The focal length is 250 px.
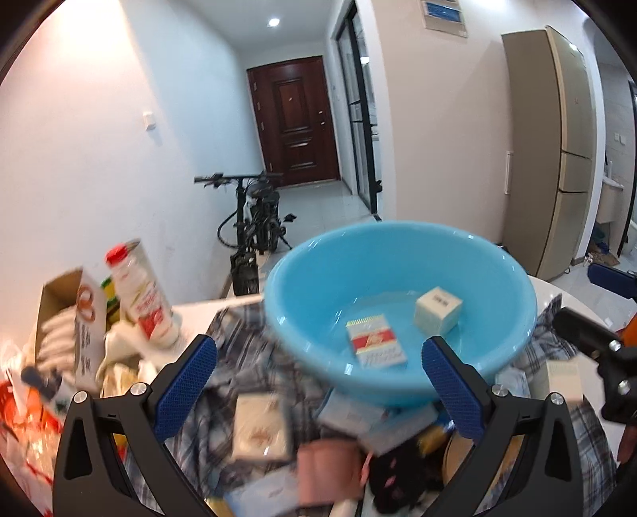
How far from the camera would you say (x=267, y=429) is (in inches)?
7.75

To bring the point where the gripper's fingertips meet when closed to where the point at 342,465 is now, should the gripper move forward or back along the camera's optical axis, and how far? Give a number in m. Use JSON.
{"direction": "forward", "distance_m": 0.031}

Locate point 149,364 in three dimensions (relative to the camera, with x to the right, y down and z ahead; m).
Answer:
(-0.246, 0.144, 0.277)

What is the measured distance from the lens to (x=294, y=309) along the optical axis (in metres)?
0.258

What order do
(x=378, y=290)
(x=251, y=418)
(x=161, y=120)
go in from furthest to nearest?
1. (x=161, y=120)
2. (x=378, y=290)
3. (x=251, y=418)

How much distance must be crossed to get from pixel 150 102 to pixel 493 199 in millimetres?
2219

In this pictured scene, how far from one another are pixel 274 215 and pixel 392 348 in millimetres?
1686

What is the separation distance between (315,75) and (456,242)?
149.95 inches

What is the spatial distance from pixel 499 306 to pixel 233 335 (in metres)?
0.367

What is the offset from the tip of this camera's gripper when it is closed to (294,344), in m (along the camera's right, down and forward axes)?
(-0.017, 0.024, 0.047)

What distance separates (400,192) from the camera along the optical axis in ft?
4.516

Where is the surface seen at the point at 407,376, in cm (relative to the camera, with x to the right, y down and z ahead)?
(5.7, 6.9, 13.6)

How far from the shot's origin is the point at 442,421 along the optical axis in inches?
6.45

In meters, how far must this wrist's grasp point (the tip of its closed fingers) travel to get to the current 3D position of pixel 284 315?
0.088

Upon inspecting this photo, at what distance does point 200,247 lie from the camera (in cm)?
139.7

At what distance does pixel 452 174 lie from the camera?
1.299 m

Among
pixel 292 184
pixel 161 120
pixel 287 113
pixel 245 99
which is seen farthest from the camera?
pixel 292 184

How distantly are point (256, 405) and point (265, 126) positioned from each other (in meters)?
3.891

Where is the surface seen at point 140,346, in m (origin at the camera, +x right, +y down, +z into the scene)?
(-0.271, 0.124, 0.290)

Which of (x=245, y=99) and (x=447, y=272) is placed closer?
(x=447, y=272)

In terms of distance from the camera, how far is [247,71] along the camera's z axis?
272.9cm

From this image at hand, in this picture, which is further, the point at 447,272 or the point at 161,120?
the point at 161,120

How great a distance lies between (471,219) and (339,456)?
175.8cm

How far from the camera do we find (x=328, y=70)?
2.690 m

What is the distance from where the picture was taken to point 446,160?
125.0 centimetres

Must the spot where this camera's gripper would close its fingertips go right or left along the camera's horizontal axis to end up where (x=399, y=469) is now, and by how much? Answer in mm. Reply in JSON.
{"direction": "right", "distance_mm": 62}

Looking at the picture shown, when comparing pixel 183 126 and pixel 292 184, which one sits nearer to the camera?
pixel 183 126
